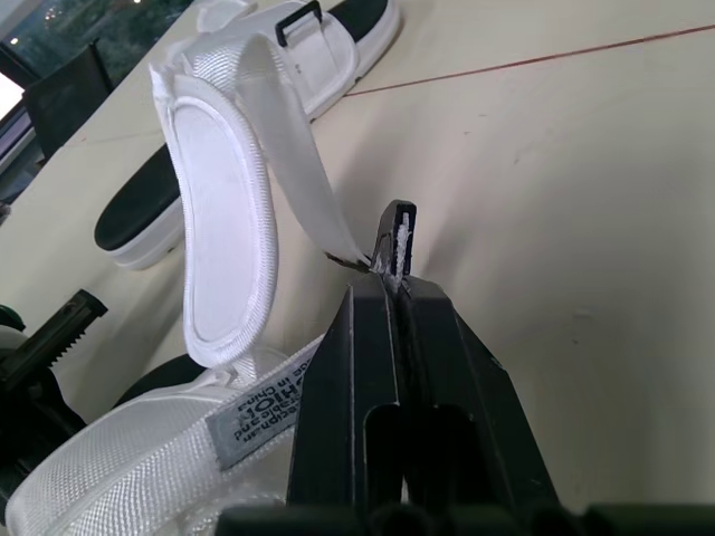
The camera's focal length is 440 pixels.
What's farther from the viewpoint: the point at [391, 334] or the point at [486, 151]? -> The point at [486, 151], it's more distant.
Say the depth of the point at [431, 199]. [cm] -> 19.7 cm or so.
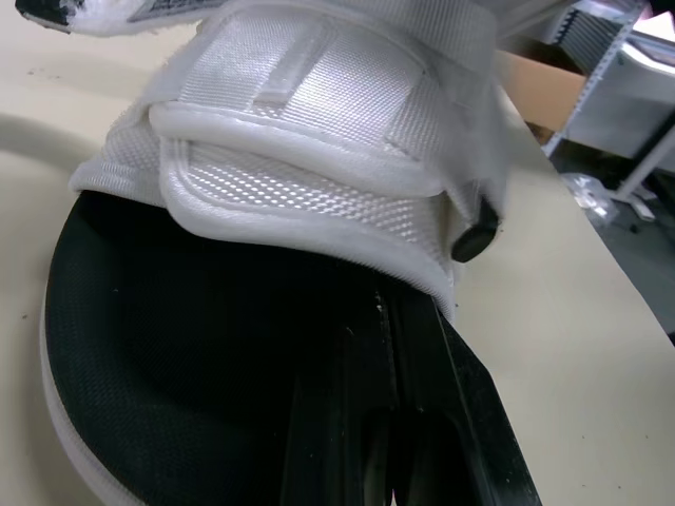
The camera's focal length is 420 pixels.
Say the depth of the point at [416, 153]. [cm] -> 7.7 cm or so.
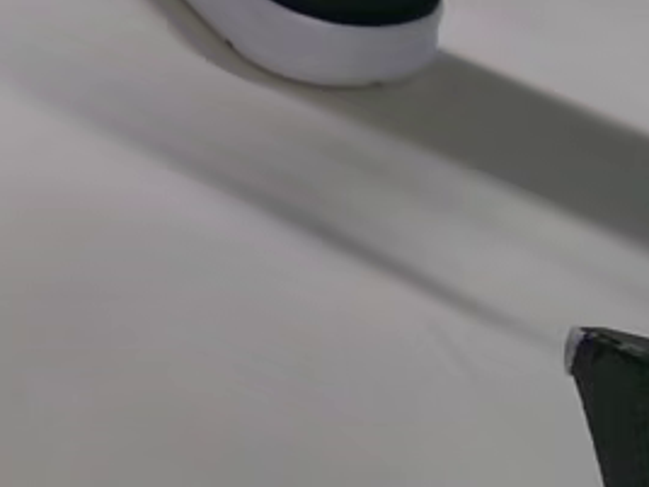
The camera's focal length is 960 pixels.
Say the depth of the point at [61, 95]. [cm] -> 29.2 cm or so.
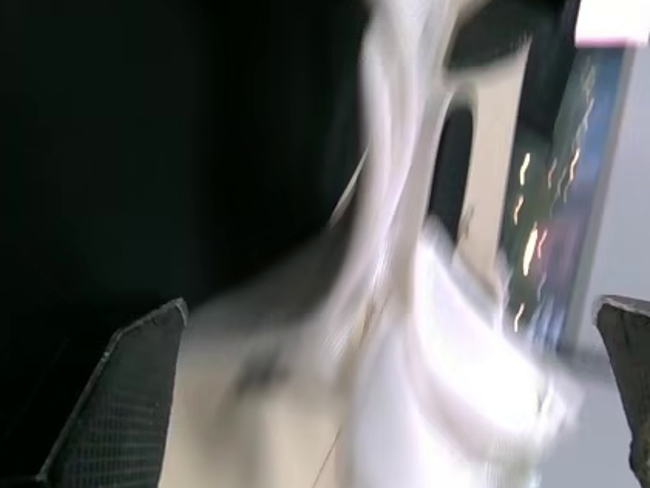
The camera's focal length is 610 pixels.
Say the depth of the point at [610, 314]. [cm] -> 9.7 cm or so.
